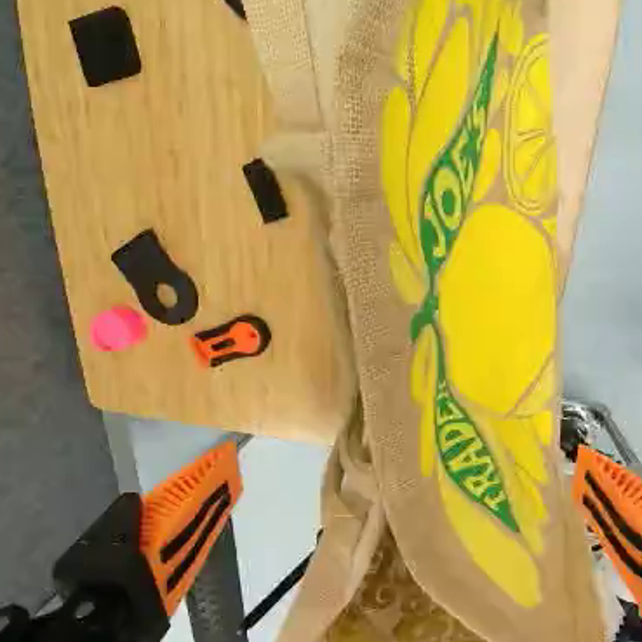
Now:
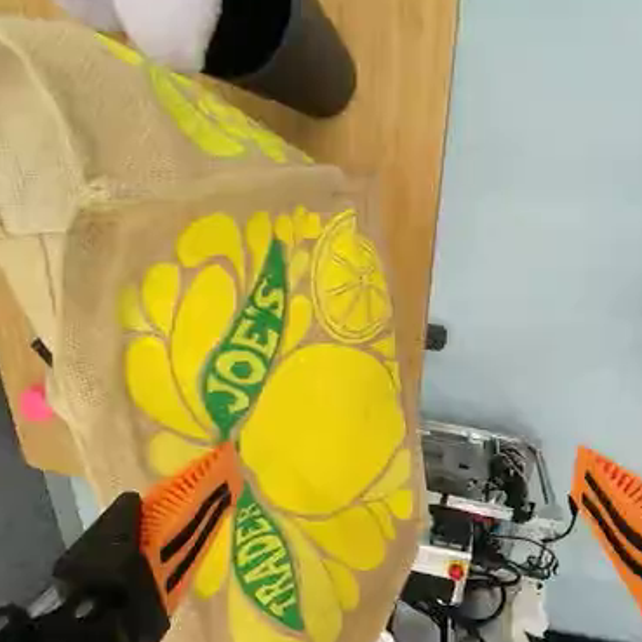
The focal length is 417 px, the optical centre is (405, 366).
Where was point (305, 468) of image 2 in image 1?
[479, 357]
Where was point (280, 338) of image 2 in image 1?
[473, 181]
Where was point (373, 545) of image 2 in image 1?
[537, 462]
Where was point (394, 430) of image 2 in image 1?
[547, 336]
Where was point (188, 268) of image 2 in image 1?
[453, 7]
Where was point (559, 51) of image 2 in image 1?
out of view
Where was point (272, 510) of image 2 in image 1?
[458, 397]
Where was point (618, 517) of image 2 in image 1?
on the gripper
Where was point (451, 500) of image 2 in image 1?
hidden
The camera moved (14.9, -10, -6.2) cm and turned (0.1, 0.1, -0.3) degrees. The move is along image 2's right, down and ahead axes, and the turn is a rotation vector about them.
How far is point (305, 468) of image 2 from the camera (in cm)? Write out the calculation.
In image 1: (479, 357)
Lens distortion: small
With the camera's turn undone = (479, 357) rotated by (-0.1, -0.1, 0.3) degrees = (478, 358)
Shift in x = 478 − 305 = 173 px
Pixels from centre = 478 − 405 = 73 px
Depth = (focal length × move right − pixels from centre × move ahead) ÷ shift = (417 × 14.9 − 73 × (-6.2)) ÷ 173 = (6213.3 − (-452.6)) ÷ 173 = 6665.9 ÷ 173 = 38.5 cm
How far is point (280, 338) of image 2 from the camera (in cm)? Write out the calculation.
In image 1: (473, 181)
Lens distortion: small
With the camera's turn undone = (473, 181) rotated by (-0.1, -0.1, 0.3) degrees = (473, 182)
Shift in x = 473 − 280 = 193 px
Pixels from centre = 473 − 405 = 68 px
Depth = (focal length × move right − pixels from centre × move ahead) ÷ shift = (417 × 14.9 − 68 × (-6.2)) ÷ 193 = (6213.3 − (-421.6)) ÷ 193 = 6634.9 ÷ 193 = 34.4 cm
